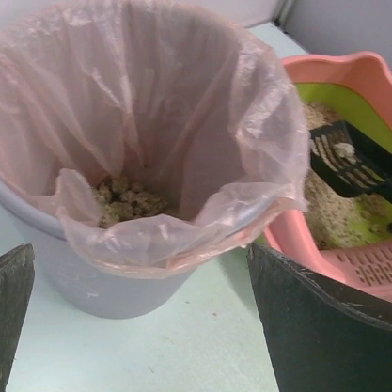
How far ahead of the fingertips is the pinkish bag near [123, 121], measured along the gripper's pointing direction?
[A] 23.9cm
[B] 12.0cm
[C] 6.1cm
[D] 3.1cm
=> A
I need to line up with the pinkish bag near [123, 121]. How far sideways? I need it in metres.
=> Left 0.020m.
